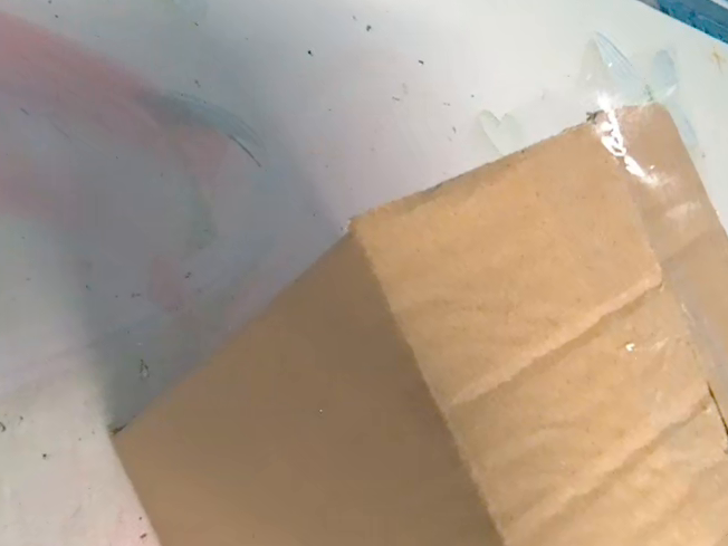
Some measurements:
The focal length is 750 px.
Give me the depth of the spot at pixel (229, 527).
22.3 cm.
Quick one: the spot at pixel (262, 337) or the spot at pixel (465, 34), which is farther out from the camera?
The spot at pixel (465, 34).
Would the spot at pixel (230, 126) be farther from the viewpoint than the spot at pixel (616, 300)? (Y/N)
Y.
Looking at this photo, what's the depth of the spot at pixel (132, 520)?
26.9 cm.
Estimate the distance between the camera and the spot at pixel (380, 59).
41.7 cm.
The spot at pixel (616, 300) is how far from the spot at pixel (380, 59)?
28.4 cm.
